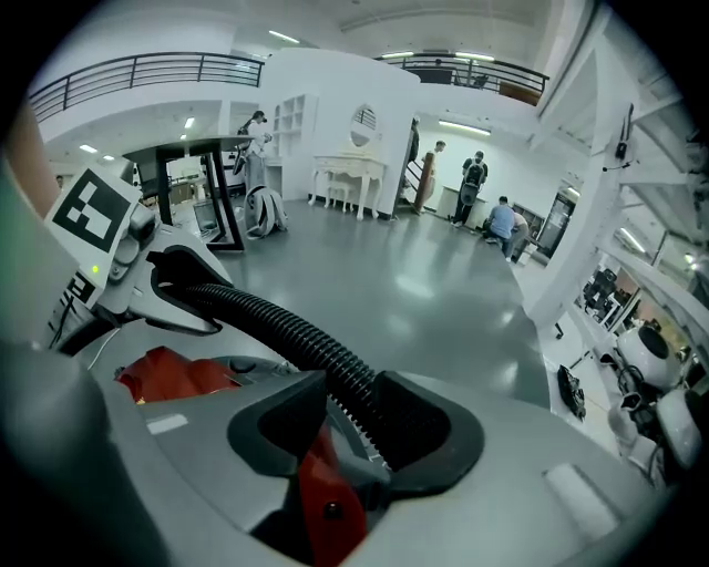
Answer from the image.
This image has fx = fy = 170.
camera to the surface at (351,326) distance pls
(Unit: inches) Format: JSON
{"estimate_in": 28.0}
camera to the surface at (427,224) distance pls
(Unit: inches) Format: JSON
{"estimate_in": 104.4}
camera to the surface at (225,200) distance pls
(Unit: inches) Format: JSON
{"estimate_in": 32.8}
